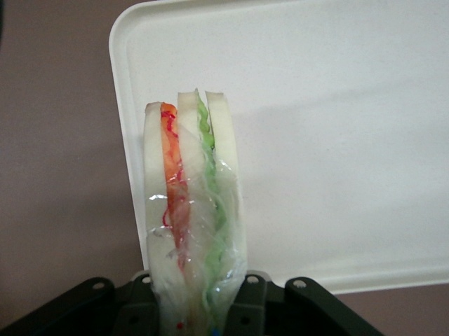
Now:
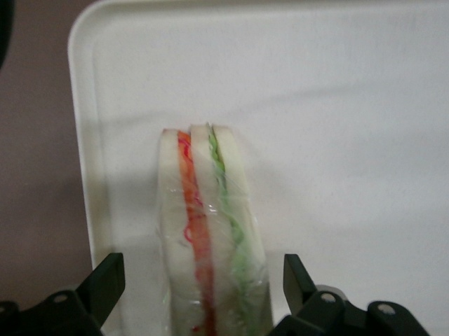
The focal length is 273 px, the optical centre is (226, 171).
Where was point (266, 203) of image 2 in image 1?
[273, 160]
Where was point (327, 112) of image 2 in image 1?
[319, 82]
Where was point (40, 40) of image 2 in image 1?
[84, 41]
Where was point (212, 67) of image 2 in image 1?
[223, 52]
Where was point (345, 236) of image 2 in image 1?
[341, 184]
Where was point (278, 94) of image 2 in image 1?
[278, 70]
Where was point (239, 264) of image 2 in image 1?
moved
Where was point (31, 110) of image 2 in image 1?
[80, 97]
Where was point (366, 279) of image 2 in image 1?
[361, 220]
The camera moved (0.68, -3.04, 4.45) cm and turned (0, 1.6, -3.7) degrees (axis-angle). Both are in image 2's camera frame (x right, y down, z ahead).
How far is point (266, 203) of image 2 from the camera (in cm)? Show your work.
Match in image 1: (273, 160)
Lens distortion: small
Without the rotation = (273, 160) rotated by (0, -1.6, 3.7) degrees = (266, 163)
Disparity in y = 163 - 203 = -40 px
Pixels from centre = 163 - 171 = -8 px
Depth = (focal length * move down - pixels from centre * move ahead) / disparity = (273 * (-3.04) - (-8) * 4.45) / (-40) = (-829.92 - (-35.6)) / (-40) = -794.32 / (-40) = 19.9 cm
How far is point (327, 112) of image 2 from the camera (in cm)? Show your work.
Match in image 1: (319, 82)
Lens distortion: small
Without the rotation = (319, 82) rotated by (0, -1.6, 3.7) degrees = (316, 89)
Disparity in y = 89 - 112 = -23 px
Pixels from centre = 89 - 171 = -82 px
Depth = (focal length * move down - pixels from centre * move ahead) / disparity = (273 * (-3.04) - (-82) * 4.45) / (-23) = (-829.92 - (-364.9)) / (-23) = -465.02 / (-23) = 20.2 cm
